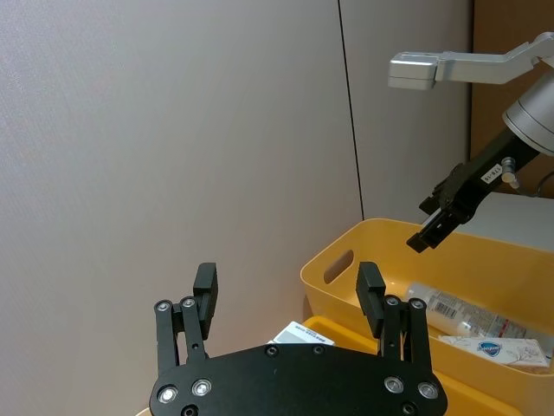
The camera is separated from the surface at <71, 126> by 10.9 inches.
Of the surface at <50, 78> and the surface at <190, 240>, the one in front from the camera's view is the surface at <50, 78>.
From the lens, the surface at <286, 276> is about 19.0 inches away.
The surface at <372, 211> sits 24.0 inches from the camera.
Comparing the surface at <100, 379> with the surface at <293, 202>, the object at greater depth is the surface at <293, 202>.
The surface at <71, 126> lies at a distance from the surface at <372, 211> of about 18.9 inches.
